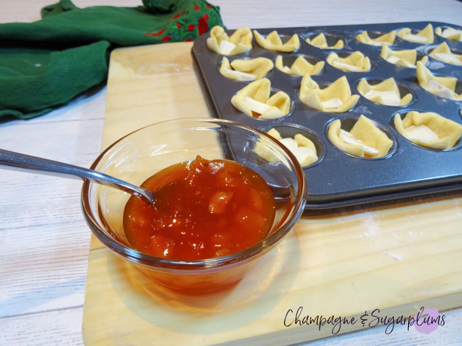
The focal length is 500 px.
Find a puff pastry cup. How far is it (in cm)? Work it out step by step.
Position in the image: (360, 138)
Edge pixels: (327, 131), (391, 146)
Apparent size = √((391 − 327)² + (146 − 131)²) = 66 px
True size ≈ 4.3 cm
Distance from the camera = focal length × true size ÷ apparent size = 500 × 4.3 ÷ 66 = 32.6 cm
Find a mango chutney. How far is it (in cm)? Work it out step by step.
Position in the image: (200, 211)
Edge pixels: (123, 225), (273, 197)
Apparent size = √((273 − 123)² + (225 − 197)²) = 153 px
True size ≈ 7.5 cm
Distance from the camera = focal length × true size ÷ apparent size = 500 × 7.5 ÷ 153 = 24.5 cm
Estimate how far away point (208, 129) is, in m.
0.29
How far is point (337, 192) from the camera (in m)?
0.28
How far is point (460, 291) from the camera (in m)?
0.25
